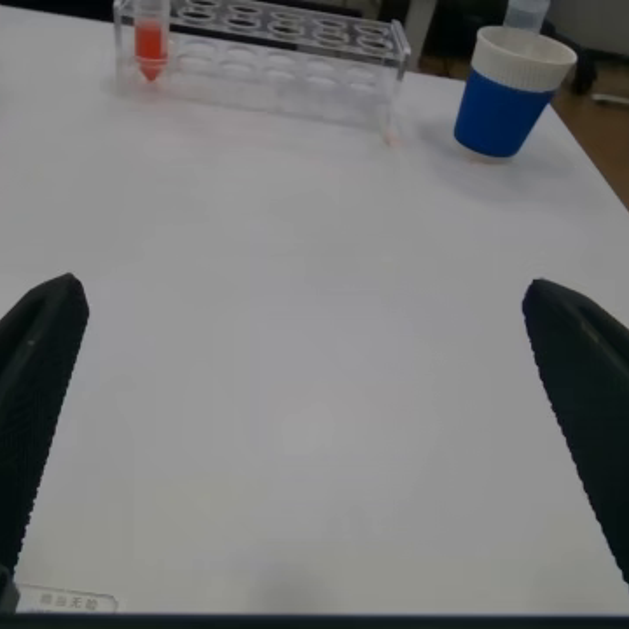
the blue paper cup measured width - 6.5 centimeters
